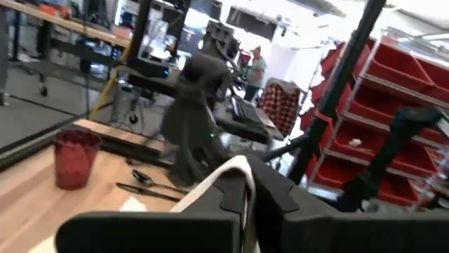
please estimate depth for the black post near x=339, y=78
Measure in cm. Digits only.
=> 67.8
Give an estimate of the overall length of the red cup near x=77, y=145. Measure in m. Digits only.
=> 0.132
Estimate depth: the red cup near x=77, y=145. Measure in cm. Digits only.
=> 50.1
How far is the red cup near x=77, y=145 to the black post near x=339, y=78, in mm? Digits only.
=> 718
